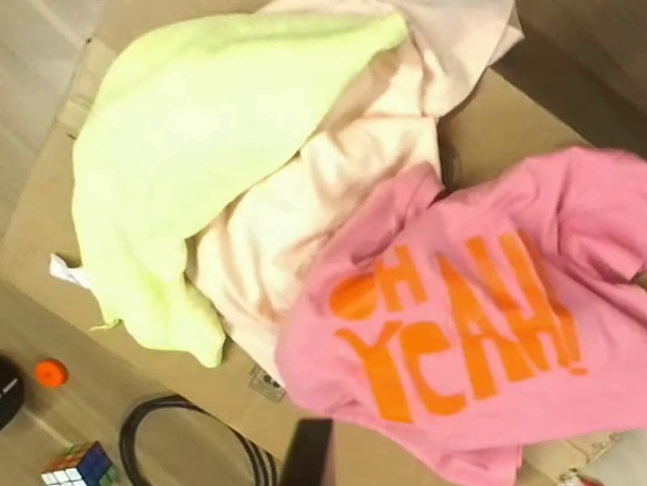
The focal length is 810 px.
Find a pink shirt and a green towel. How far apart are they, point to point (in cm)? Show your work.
Pink shirt: at (478, 340), depth ≈ 47.7 cm
Green towel: at (223, 86), depth ≈ 48.6 cm
Offset across the image ≈ 21.6 cm
Depth offset = 48.6 - 47.7 = 0.9 cm
Straight-line distance = sqrt(offset across the image^2 + depth offset^2) = sqrt(21.6^2 + 0.9^2) = 21.6 cm
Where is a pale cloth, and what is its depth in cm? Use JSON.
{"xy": [257, 246], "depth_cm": 51.2}
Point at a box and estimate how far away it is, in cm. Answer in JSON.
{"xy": [542, 108], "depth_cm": 50.2}
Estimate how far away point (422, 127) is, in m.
0.496
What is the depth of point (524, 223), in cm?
47.2
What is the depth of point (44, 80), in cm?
86.7
